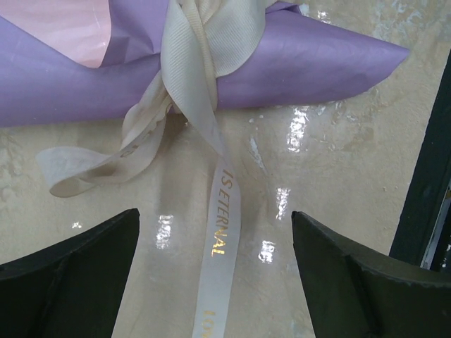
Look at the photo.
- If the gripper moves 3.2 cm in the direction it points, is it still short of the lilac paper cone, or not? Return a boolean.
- true
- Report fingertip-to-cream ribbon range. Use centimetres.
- 9.0 cm
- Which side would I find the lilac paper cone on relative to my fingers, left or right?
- right
